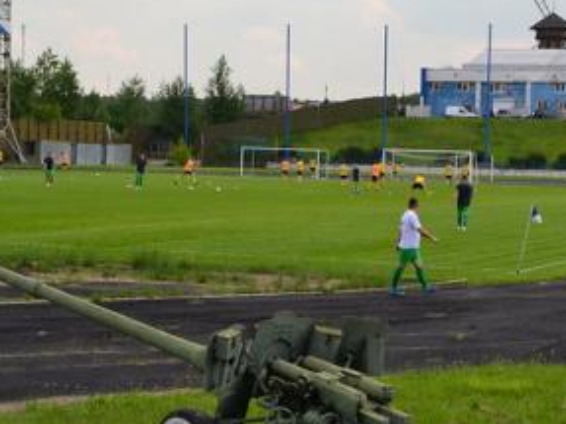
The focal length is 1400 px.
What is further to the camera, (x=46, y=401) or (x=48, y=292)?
(x=46, y=401)

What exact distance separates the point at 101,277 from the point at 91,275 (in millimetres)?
400

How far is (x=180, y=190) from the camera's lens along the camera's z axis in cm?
6916

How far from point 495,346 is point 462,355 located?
1.12 m

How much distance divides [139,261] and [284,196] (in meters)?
35.2

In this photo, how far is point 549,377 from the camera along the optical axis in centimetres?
1446

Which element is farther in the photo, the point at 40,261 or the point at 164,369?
the point at 40,261

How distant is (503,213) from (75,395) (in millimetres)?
39743

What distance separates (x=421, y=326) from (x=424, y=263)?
11231 mm

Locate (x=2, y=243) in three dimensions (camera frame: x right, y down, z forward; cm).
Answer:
(-642, 73, 3261)

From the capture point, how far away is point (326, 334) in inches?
359

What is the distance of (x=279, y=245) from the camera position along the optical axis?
1349 inches

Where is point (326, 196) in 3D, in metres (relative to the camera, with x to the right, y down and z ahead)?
(2.01, -0.73, 65.05)

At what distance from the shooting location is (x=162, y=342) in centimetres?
972

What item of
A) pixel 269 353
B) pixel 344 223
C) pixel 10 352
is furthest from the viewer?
pixel 344 223

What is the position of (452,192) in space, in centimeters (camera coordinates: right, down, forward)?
(913, -107, 7522)

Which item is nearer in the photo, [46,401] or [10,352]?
[46,401]

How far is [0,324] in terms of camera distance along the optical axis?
63.4ft

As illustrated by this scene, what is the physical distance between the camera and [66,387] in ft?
46.9

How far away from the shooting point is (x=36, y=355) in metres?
16.4

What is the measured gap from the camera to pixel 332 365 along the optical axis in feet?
29.0

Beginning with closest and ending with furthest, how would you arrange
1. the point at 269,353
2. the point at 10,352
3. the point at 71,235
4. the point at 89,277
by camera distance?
the point at 269,353 < the point at 10,352 < the point at 89,277 < the point at 71,235

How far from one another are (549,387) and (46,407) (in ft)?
16.0
